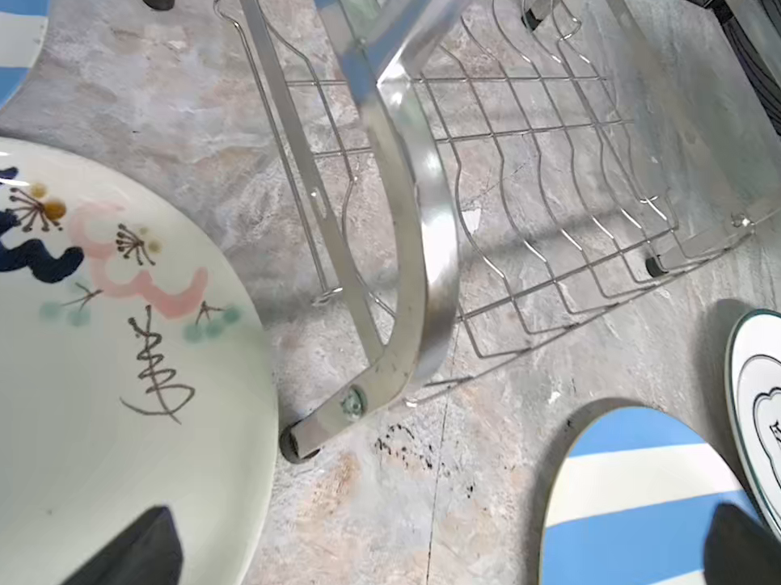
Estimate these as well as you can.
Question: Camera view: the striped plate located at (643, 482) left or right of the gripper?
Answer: right

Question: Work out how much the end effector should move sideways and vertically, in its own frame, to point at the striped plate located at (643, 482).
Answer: 5.0 inches to the right, then 7.8 inches down

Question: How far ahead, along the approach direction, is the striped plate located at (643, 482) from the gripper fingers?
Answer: 6.5 inches

